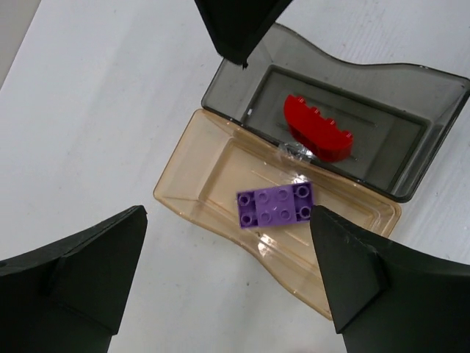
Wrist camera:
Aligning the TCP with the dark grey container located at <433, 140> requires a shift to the right.
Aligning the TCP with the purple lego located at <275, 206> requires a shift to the right.
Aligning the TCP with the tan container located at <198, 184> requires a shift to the left.
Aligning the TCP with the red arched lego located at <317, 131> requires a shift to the right.
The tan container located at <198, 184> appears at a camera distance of 27.9 centimetres.
